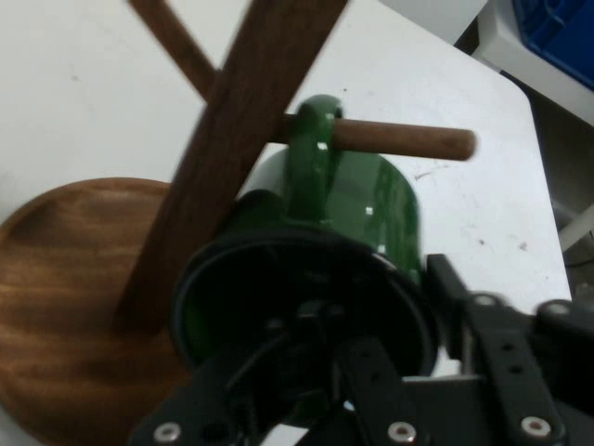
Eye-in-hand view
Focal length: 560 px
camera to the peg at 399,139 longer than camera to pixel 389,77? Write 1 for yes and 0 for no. 0
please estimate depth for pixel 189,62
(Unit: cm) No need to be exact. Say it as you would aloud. Seventeen centimetres
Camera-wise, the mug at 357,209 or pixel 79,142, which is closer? The mug at 357,209
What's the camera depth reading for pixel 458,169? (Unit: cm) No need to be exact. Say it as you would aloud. Forty-nine centimetres
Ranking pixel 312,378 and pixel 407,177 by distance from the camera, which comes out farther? Pixel 407,177
